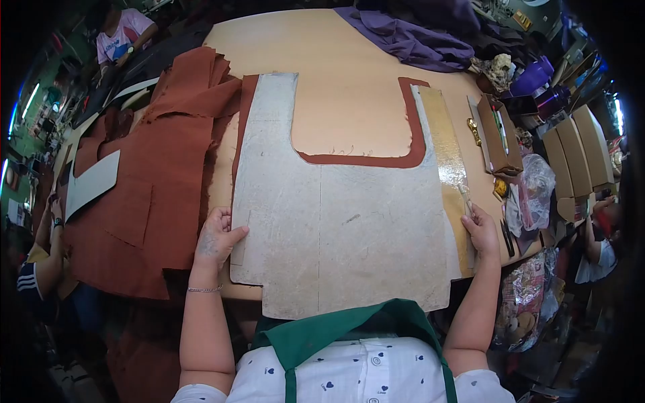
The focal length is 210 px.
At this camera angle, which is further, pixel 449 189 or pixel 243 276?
pixel 449 189

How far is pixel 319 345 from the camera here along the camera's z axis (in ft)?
0.571

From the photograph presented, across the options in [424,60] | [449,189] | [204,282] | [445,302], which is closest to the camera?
[204,282]

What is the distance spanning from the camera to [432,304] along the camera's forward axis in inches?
12.38

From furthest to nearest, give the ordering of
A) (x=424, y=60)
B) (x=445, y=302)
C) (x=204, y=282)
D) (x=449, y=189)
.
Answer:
(x=424, y=60)
(x=449, y=189)
(x=445, y=302)
(x=204, y=282)

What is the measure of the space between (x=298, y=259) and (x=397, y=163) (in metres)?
0.259

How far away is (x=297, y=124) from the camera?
1.284 ft

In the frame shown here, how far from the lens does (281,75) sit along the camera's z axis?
1.370 feet

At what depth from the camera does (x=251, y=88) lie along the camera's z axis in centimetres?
40.6

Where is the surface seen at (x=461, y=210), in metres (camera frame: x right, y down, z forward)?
(0.282, 0.009, 0.346)

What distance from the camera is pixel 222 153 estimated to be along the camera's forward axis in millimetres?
380

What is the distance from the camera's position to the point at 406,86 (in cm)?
42.8

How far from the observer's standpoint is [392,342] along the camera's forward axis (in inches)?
8.18

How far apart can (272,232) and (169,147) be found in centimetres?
23.5

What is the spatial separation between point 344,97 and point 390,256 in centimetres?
34.3

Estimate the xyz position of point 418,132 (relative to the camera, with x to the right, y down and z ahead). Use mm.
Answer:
(213, -160, 396)

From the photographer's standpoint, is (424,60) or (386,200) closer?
(386,200)

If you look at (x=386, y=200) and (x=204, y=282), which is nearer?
(x=204, y=282)

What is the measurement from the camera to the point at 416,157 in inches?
15.03

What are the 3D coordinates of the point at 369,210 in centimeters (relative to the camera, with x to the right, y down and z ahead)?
(8.6, 0.8, 35.9)

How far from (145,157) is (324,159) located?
32.6 cm

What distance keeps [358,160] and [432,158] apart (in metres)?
0.163

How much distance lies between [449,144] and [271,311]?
0.492m
